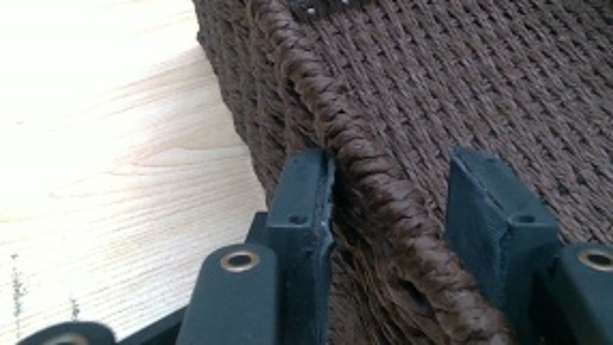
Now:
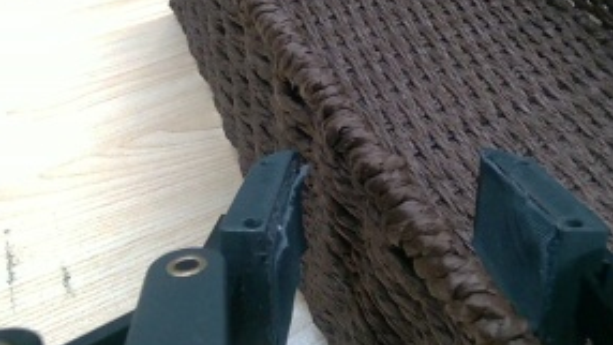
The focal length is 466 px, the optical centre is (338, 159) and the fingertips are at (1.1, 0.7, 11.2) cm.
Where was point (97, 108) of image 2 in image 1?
[112, 119]
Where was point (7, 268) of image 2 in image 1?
[14, 299]
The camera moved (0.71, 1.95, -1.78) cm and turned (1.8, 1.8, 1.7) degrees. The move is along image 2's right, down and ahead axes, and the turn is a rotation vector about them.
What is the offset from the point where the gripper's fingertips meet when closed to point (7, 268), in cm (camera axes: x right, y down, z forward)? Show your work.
Same point in image 1: (14, 299)
Lens distortion: small
Without the rotation = (14, 299) rotated by (-1.8, -1.8, -1.7) degrees = (-7, 329)
Disparity in y = 329 - 268 = 61 px
Pixels from centre = 329 - 159 = 170 px
Depth = (focal length × move down - pixels from centre × move ahead) / disparity = (466 × 1.95 - 170 × (-1.78)) / 61 = (908.7 - (-302.6)) / 61 = 1211.3 / 61 = 19.9 cm
Right of the camera ≈ -14.4 cm
Down from the camera ≈ 4.7 cm
Offset = (right, down, depth) - fingertips = (-14.4, 4.7, 19.9) - (1.1, 0.7, 11.2) = (-15.5, 4.0, 8.7) cm
If I closed now, would that point be between the fingertips? no
